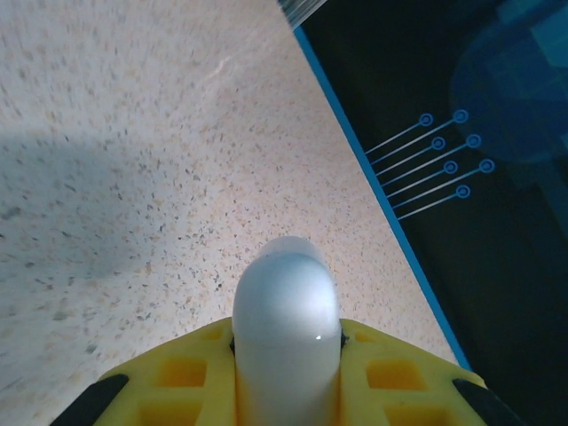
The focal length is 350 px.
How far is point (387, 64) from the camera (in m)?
0.488
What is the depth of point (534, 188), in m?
0.421
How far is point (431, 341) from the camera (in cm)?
40.2
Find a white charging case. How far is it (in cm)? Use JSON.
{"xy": [286, 328], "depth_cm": 6.0}
